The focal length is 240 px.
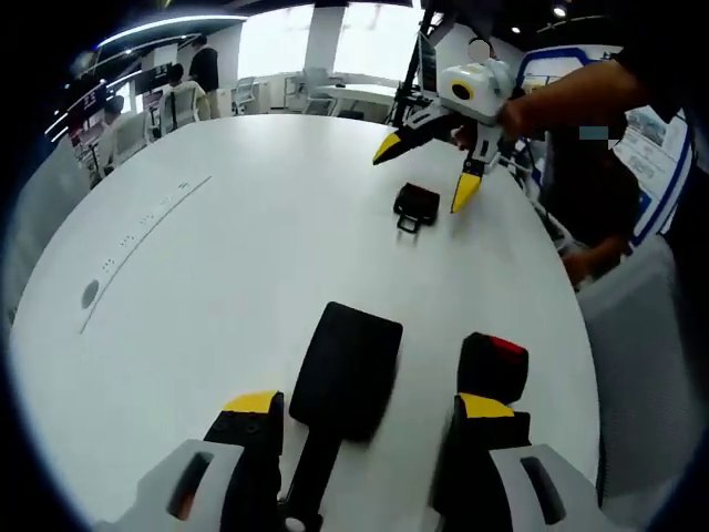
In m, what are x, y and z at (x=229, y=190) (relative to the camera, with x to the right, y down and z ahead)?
(-0.180, -0.124, 0.256)

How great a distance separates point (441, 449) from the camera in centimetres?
11.9

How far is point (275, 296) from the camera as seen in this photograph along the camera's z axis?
0.172 meters

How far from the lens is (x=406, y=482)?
0.104 m

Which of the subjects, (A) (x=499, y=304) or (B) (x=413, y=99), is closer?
(A) (x=499, y=304)

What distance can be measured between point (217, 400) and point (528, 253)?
0.375m

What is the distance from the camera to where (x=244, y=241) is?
20.3 centimetres

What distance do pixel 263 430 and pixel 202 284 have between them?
0.152 meters

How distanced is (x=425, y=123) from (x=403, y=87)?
2.106ft

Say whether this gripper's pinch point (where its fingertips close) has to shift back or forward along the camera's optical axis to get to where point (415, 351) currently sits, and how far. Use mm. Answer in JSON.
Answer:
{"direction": "forward", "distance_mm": 46}

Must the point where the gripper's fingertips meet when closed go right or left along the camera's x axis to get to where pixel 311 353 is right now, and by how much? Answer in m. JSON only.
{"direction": "left", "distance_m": 0.033}

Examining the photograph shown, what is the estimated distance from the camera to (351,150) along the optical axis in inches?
14.74

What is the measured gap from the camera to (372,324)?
0.448ft

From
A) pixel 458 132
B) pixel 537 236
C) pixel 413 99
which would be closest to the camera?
pixel 458 132

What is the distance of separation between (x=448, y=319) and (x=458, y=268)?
0.063 meters

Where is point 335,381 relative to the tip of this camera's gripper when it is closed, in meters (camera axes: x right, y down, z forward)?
(-0.020, -0.007, 0.001)

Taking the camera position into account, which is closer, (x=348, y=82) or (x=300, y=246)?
(x=300, y=246)

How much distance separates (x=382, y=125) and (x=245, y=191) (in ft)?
1.523

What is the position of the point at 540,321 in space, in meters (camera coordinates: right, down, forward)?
(0.183, 0.040, 0.195)

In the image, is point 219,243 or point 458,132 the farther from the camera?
point 458,132

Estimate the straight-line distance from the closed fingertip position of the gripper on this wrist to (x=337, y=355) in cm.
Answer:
2.8

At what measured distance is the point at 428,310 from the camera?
0.185 m

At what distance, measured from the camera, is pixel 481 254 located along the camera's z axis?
0.796 feet

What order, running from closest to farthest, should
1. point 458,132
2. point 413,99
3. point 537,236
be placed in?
point 458,132 < point 537,236 < point 413,99

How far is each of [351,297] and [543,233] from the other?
362 millimetres

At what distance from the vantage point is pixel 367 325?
0.444ft

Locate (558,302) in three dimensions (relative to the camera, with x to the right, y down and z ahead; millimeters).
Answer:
(241, 23, 219)
